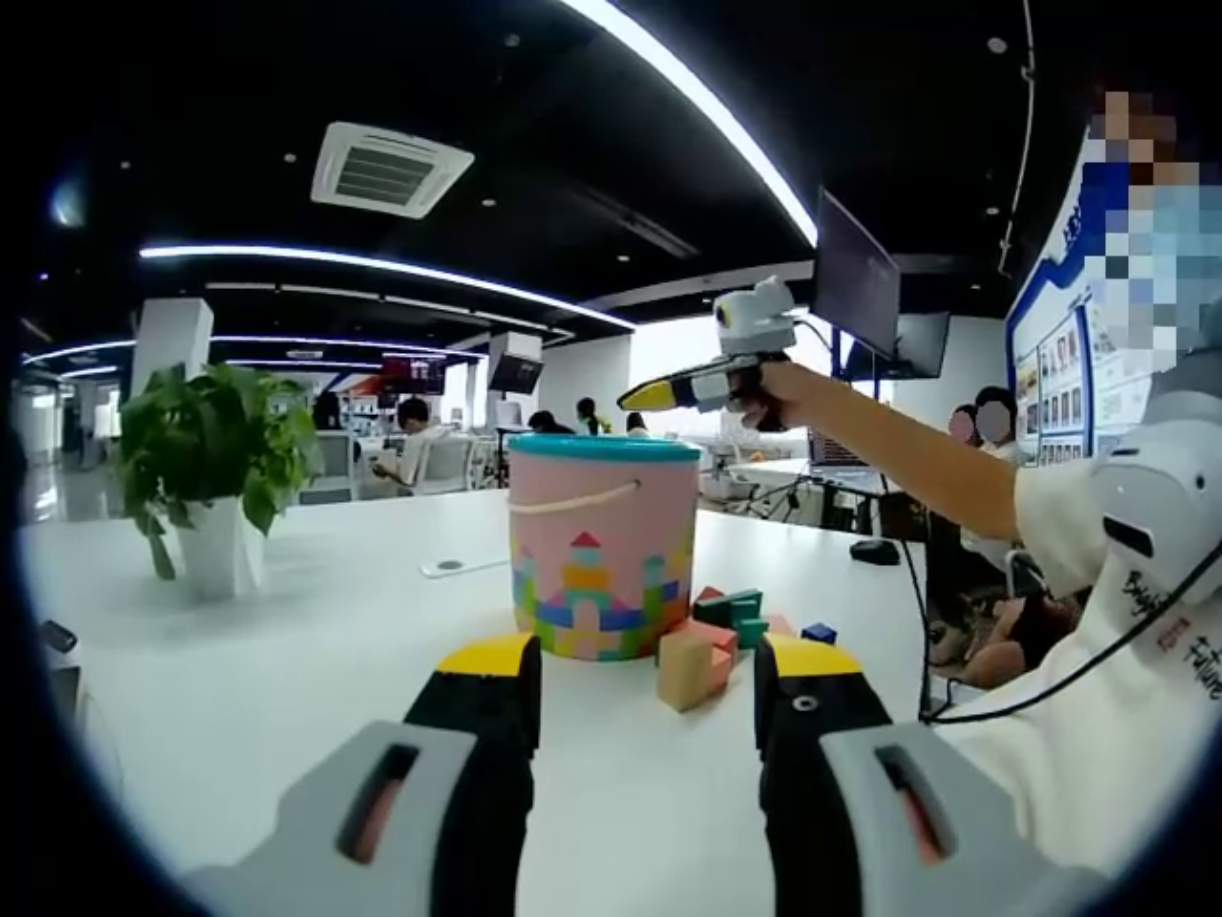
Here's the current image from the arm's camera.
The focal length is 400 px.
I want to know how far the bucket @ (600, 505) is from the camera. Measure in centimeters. 32.9 cm.
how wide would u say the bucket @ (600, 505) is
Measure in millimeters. 171 mm.
